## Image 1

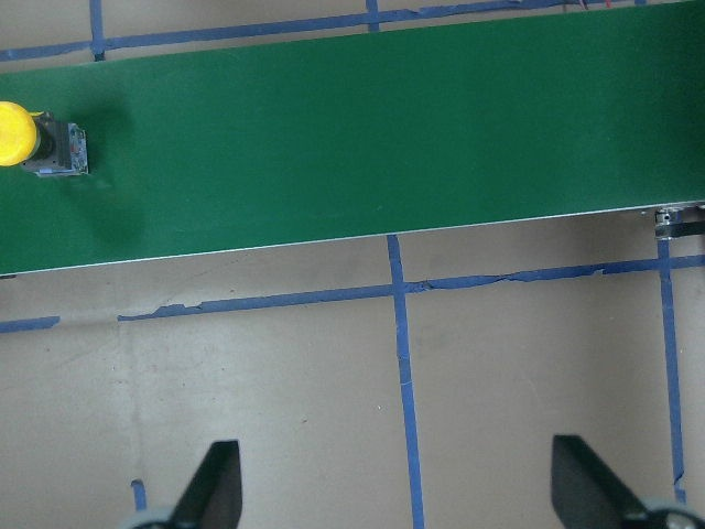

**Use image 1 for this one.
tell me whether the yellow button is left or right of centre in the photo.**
left

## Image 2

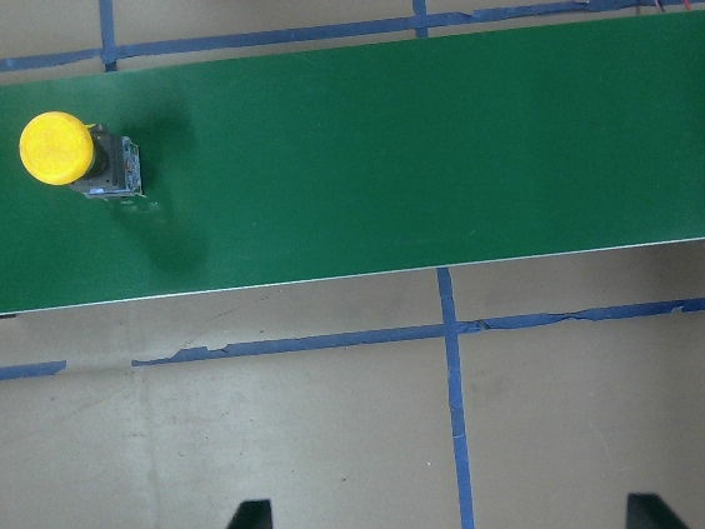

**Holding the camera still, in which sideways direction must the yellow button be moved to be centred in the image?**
right

